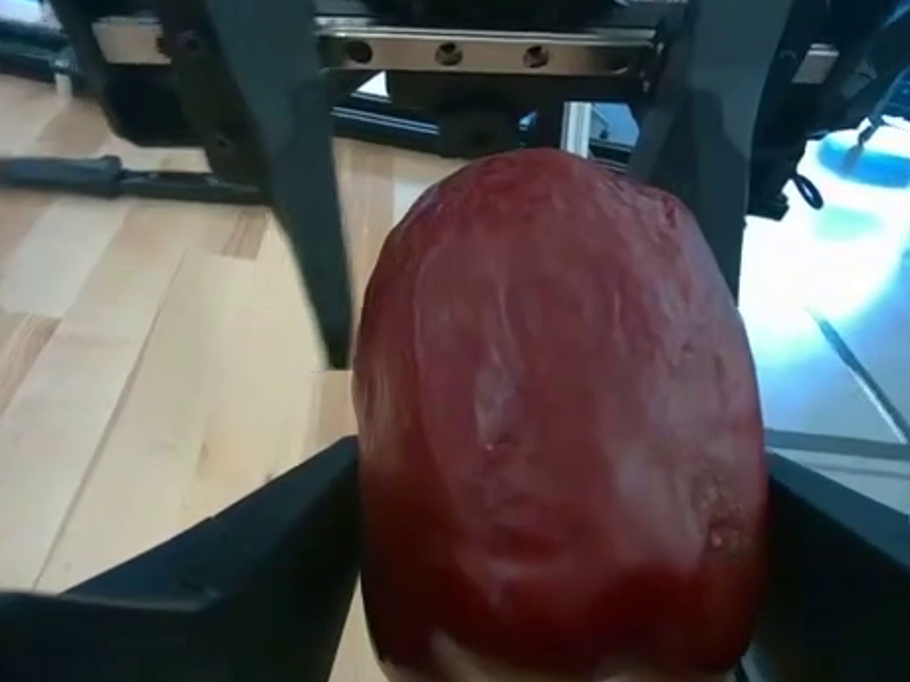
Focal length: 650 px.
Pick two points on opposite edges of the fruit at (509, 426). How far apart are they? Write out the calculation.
Physical size ≈ 5.3 cm
Edges: (357, 434), (759, 414)
Size in pixels = sqrt((759 - 357)^2 + (434 - 414)^2) = 402 px
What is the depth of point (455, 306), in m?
0.082
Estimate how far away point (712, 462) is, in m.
0.079
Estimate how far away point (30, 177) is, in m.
0.416
